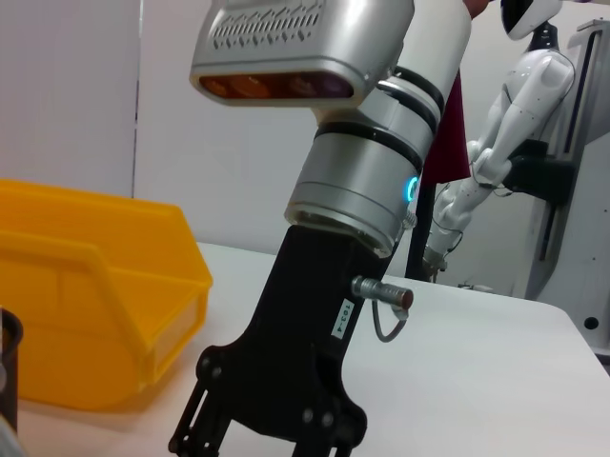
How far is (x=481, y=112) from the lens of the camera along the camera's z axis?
2.412 metres

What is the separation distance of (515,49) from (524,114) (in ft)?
2.225

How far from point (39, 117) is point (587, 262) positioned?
168.9 cm

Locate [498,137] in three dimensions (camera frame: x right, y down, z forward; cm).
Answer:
(61.8, -29.1, 181.5)

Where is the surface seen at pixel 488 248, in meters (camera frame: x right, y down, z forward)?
(0.785, 0.074, 2.415)

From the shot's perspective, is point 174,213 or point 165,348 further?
point 174,213

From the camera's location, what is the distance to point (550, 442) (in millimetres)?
427

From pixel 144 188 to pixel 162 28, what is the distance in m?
0.220

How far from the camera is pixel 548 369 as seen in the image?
54.5cm

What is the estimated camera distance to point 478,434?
42.5 centimetres

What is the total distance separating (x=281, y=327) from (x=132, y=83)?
2.009 ft

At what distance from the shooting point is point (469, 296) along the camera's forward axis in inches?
28.43

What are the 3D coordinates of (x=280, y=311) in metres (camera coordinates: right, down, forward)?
(-0.009, 0.038, 0.273)

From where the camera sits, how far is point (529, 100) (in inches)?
68.99

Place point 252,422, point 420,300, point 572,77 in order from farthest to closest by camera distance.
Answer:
1. point 572,77
2. point 420,300
3. point 252,422

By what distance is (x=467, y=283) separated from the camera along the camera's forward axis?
8.085 ft

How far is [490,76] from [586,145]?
655 mm

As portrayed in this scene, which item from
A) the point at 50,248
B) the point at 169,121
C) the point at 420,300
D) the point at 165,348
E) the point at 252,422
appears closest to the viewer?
the point at 252,422

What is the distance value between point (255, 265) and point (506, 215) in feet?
6.122

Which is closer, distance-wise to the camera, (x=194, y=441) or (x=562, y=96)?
(x=194, y=441)

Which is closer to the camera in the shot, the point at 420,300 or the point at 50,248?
the point at 50,248

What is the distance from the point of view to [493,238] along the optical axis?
7.881 feet

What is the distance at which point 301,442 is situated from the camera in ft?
0.828
